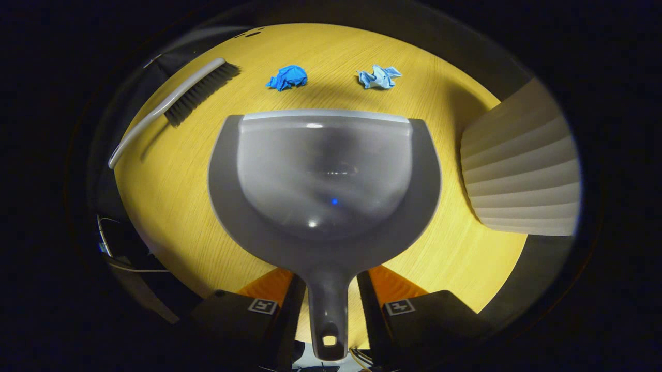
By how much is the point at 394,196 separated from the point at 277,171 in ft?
0.36

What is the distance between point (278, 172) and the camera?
143mm

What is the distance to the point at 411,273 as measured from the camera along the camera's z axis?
0.475 ft

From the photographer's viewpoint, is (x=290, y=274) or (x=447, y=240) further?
(x=447, y=240)

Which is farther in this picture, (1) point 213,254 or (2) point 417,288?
(1) point 213,254

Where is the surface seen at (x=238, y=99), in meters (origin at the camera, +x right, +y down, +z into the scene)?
(-0.121, -0.133, 0.159)

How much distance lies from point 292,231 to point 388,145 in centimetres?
12.6

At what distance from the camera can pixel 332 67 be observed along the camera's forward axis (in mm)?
173

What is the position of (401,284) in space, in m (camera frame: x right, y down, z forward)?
(0.047, 0.073, 0.088)

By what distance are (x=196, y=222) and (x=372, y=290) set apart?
0.19m

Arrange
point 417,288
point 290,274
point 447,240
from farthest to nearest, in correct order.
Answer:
point 447,240, point 290,274, point 417,288

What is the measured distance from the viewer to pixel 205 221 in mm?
139

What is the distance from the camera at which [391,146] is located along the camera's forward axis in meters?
0.15

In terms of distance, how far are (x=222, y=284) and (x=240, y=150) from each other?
175 millimetres

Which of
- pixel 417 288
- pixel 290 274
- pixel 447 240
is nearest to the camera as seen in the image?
pixel 417 288

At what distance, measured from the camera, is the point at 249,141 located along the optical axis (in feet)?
0.46

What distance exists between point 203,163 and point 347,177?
6.43 inches

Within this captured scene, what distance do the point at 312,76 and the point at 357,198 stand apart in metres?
0.19

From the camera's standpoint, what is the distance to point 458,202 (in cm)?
15.8

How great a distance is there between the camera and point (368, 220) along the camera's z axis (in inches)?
5.62

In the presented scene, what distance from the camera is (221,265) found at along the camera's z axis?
135 millimetres

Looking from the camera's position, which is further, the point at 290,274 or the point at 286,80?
the point at 286,80

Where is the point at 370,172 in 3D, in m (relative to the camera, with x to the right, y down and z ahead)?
(0.035, -0.018, 0.148)
